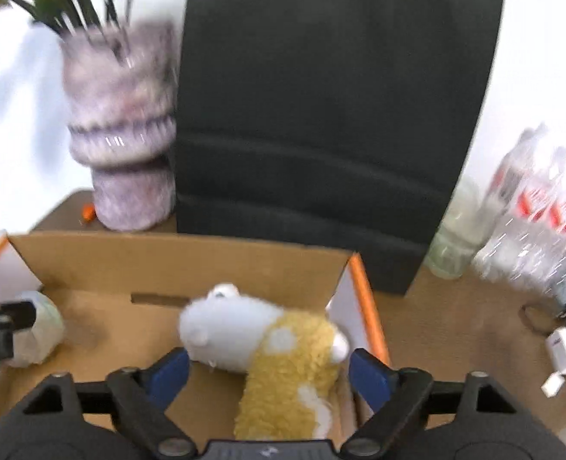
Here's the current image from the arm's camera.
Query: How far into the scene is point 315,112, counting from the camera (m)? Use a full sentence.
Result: In this image, the depth of point 315,112 is roughly 0.248 m.
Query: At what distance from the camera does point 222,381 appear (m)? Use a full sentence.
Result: The depth of point 222,381 is 0.215 m.
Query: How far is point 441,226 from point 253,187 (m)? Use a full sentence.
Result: A straight line from point 441,226 to point 253,187 would be 0.218 m long.
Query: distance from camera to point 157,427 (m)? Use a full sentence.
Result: Point 157,427 sits 0.056 m from the camera.
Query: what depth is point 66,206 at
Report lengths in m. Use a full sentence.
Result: Point 66,206 appears at a camera distance of 0.389 m.
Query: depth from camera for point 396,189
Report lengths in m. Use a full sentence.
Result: Seen from the camera, point 396,189 lies at a depth of 0.262 m.
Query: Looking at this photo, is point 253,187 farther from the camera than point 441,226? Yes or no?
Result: No.
